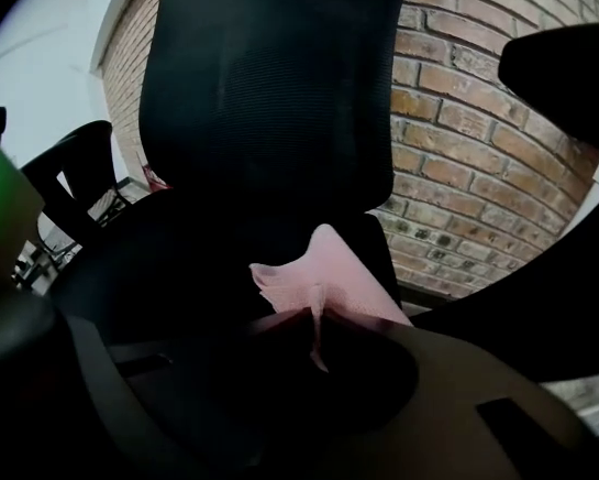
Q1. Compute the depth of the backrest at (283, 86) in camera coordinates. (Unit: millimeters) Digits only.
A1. 164

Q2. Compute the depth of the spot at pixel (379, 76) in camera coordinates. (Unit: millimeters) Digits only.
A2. 125

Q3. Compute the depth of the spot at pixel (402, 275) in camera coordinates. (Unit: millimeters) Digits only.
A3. 558

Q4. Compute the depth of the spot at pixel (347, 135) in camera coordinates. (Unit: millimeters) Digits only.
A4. 179

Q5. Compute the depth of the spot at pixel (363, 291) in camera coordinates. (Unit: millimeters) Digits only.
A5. 118

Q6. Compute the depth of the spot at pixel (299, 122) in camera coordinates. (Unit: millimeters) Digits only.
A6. 185

